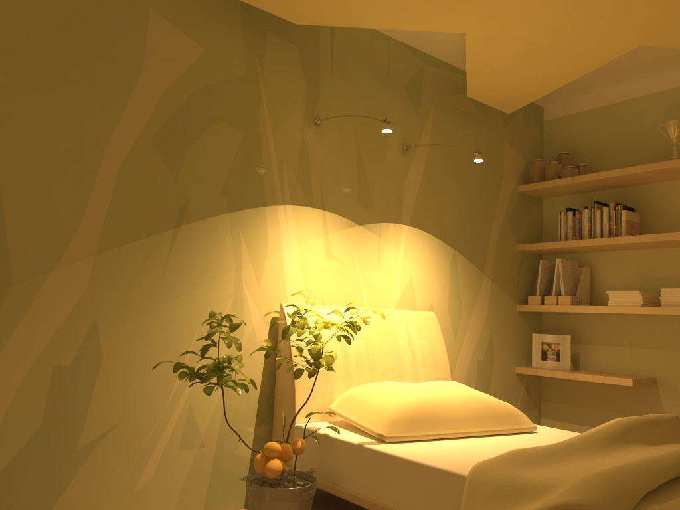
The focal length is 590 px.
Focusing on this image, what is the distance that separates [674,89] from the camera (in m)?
3.53

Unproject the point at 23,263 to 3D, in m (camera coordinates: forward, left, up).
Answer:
(2.05, 1.10, -0.03)

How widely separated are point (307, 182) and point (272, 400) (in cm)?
104

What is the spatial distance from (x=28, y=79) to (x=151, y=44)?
507 millimetres

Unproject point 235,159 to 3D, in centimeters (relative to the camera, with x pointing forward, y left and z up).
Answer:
(261, 46, 42)

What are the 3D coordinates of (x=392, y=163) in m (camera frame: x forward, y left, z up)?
(3.22, -0.29, 0.50)

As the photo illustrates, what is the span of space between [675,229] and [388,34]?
2.01 m

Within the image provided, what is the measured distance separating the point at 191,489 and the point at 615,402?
102 inches

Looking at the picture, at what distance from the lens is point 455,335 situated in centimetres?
348

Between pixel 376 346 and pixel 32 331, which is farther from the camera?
pixel 376 346

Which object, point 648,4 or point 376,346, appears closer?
point 648,4

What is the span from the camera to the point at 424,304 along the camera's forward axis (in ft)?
10.9

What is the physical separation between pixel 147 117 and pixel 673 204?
117 inches

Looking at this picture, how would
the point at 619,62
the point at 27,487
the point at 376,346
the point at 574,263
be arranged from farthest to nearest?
the point at 574,263, the point at 619,62, the point at 376,346, the point at 27,487

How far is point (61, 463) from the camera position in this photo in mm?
2096

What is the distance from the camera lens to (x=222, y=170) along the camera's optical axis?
2.56 metres

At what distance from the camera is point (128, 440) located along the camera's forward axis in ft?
7.38

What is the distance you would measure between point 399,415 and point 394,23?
1.69 m

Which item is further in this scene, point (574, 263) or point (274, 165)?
point (574, 263)

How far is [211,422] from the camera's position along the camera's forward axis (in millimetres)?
2467

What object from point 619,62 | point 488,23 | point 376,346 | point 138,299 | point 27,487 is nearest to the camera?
point 27,487

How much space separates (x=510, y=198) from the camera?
390 centimetres

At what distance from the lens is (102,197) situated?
2.24 meters
